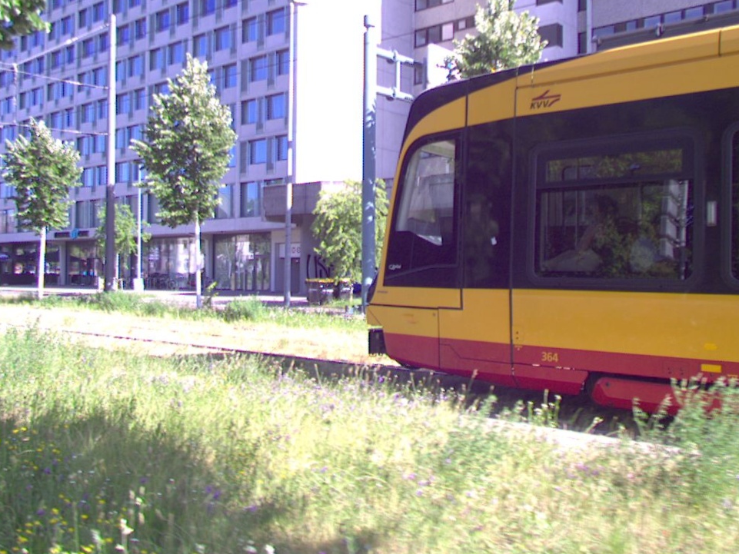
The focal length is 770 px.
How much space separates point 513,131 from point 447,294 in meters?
1.68

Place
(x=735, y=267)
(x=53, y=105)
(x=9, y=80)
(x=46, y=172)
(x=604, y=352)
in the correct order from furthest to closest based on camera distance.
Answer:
1. (x=9, y=80)
2. (x=53, y=105)
3. (x=46, y=172)
4. (x=604, y=352)
5. (x=735, y=267)

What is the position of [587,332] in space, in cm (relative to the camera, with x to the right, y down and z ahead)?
(190, 46, 673)

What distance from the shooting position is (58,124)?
69.9 meters

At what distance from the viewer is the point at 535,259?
7.11m

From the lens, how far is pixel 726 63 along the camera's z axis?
599 cm

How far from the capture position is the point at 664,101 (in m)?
6.39

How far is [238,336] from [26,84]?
70520mm

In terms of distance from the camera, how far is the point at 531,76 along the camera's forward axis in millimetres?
7121

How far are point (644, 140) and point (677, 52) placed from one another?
741mm

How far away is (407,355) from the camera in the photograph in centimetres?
800

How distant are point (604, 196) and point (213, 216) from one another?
17404mm

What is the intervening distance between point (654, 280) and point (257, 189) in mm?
47431

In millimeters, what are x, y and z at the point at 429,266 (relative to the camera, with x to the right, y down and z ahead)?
(605, -108, 7736)

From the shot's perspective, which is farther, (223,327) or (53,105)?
(53,105)

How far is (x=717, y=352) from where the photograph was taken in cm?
601

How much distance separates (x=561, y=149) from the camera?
22.6ft

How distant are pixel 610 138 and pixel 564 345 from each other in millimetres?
1802

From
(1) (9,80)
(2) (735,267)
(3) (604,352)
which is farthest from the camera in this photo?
(1) (9,80)

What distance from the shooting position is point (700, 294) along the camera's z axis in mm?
6080

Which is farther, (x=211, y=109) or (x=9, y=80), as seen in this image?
(x=9, y=80)

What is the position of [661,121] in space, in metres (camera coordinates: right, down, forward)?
(2.42, -1.25, 6.31)

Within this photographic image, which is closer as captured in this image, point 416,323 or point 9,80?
point 416,323
